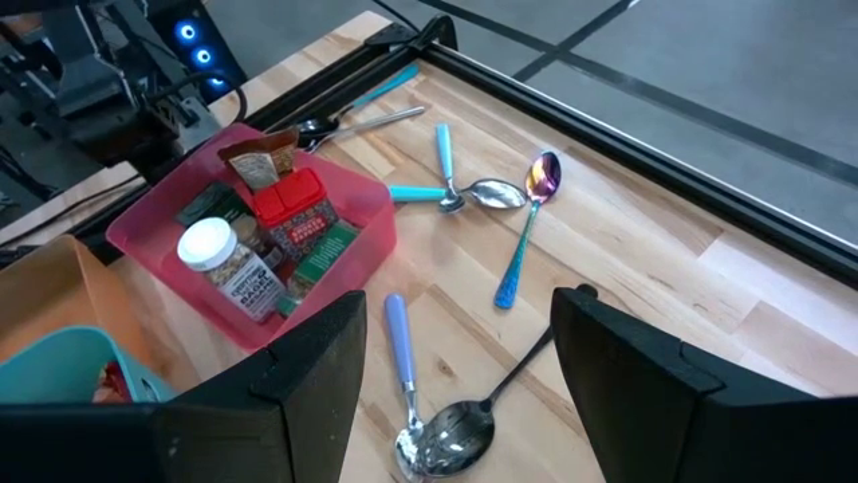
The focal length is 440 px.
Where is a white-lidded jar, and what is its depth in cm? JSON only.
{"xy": [212, 254], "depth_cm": 33.8}
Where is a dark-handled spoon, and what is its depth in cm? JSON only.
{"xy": [453, 443], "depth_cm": 31.2}
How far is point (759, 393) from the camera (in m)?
0.060
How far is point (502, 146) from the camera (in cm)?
49.9
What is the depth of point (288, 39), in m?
2.441
